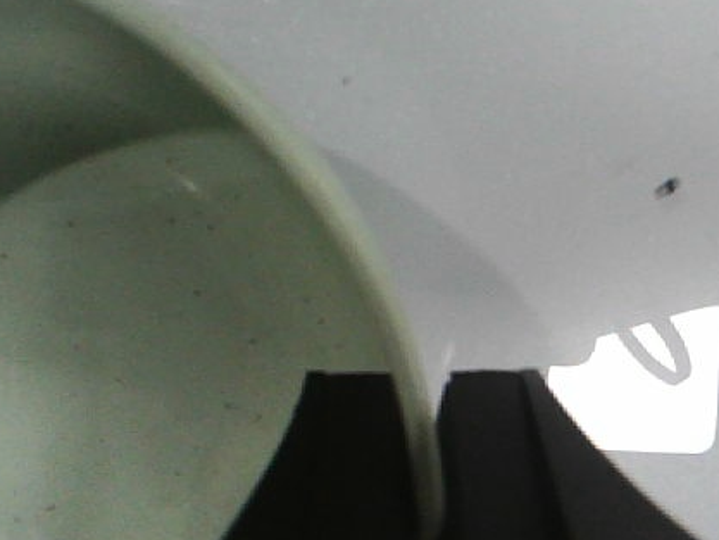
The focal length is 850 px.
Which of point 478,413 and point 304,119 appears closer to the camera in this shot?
point 478,413

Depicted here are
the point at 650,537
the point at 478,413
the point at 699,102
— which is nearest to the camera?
the point at 650,537

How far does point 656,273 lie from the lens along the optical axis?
0.151 metres

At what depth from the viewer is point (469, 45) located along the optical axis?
144mm

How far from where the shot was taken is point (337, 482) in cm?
8.8

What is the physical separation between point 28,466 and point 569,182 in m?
0.110

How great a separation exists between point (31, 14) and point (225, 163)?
0.037 meters

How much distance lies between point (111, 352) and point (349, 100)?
0.062 m

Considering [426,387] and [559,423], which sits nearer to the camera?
[559,423]

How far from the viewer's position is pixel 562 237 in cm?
15.1

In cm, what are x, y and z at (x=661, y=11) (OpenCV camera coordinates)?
(5.1, -4.4, 14.0)

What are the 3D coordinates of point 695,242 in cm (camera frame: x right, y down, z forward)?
(6.0, -0.5, 14.9)

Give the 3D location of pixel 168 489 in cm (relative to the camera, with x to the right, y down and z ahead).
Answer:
(-3.4, 3.9, 15.9)

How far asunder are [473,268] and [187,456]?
0.202 ft

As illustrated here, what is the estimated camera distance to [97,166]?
0.149 m

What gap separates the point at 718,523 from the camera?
0.162 m

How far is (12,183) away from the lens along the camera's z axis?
15.2 centimetres

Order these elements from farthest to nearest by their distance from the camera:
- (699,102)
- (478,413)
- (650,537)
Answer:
(699,102)
(478,413)
(650,537)

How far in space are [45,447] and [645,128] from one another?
12.1 cm

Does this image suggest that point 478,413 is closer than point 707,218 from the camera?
Yes

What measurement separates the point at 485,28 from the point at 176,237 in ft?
0.212

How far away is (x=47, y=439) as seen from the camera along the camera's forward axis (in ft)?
0.527

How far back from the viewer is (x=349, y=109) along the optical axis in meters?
0.149
